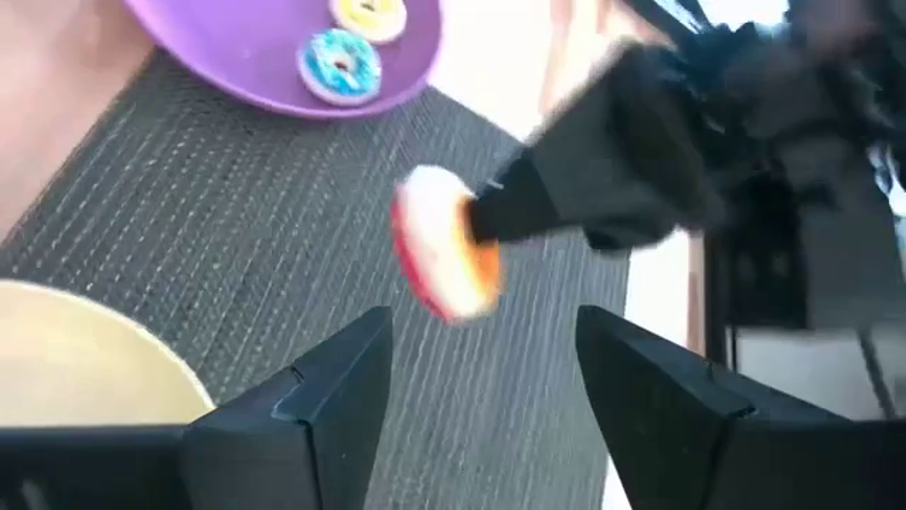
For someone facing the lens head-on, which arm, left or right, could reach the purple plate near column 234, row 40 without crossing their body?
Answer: right
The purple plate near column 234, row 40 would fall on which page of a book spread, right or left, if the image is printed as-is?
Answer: left
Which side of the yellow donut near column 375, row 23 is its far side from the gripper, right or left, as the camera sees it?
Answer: left
